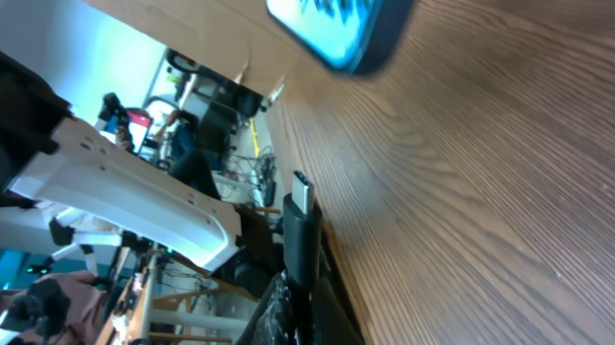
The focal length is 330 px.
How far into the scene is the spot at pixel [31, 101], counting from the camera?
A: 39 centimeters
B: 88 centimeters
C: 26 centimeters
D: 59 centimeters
C

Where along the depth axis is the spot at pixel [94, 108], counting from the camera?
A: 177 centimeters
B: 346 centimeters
B

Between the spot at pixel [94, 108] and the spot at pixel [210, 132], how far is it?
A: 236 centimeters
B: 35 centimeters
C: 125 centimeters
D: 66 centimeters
C

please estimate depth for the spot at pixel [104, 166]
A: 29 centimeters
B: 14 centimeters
A

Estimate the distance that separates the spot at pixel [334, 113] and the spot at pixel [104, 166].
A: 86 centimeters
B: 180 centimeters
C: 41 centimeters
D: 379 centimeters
C

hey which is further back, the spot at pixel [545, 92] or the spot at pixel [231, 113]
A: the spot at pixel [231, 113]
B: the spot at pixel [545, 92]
A

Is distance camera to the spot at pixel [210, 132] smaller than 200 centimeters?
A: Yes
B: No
B

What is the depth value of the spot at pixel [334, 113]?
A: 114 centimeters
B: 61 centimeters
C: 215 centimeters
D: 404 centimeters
B

